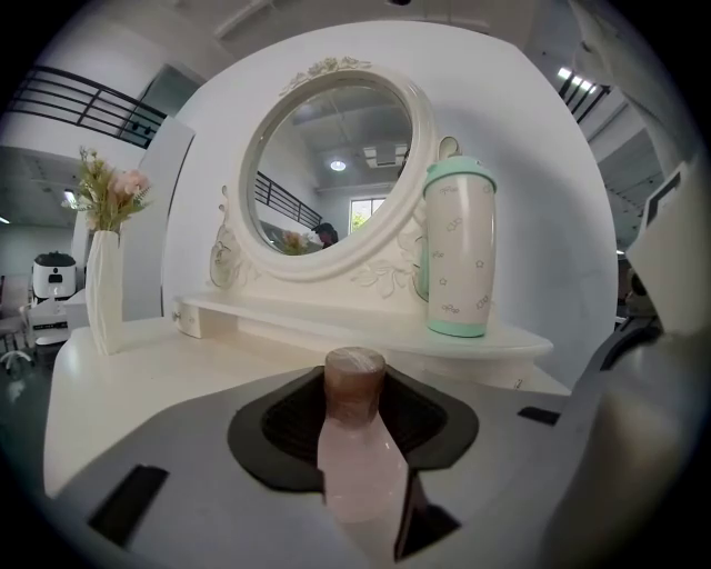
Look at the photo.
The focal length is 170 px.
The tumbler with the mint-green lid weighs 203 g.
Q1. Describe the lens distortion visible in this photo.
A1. Strong fisheye curvature with dark corners

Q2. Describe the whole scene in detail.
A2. A cream vanity table with an ornate oval mirror stands against a white panel, with a vase of flowers on the left and a pale tumbler with mint-green trim on the right. In the foreground, a grey and black gripper holds a pale pink bottle with a brown marbled cap. Behind the panel is a large indoor space with black railings and some white equipment.

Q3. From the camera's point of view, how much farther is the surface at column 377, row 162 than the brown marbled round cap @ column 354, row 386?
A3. 210 mm

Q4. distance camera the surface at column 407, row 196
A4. 244 mm

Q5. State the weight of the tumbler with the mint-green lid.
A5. 203 g

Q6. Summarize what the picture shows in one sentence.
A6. A gripper holds a pink bottle with a brown cap in front of a cream vanity table with a mirror, a flower vase and a tumbler.

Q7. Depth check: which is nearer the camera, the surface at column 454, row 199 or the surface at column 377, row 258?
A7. the surface at column 454, row 199

